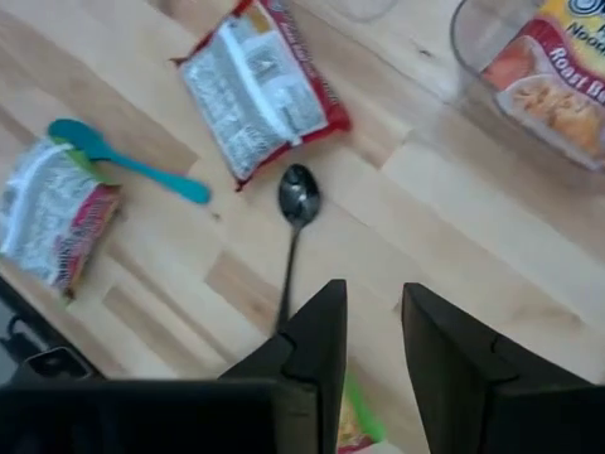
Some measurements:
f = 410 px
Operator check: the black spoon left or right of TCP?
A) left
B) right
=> A
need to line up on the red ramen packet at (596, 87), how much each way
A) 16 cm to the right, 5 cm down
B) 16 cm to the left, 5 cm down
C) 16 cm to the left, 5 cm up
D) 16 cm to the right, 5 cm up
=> D
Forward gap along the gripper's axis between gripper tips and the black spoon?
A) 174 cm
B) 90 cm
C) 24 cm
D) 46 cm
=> C
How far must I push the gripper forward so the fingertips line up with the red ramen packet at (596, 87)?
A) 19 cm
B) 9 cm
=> A
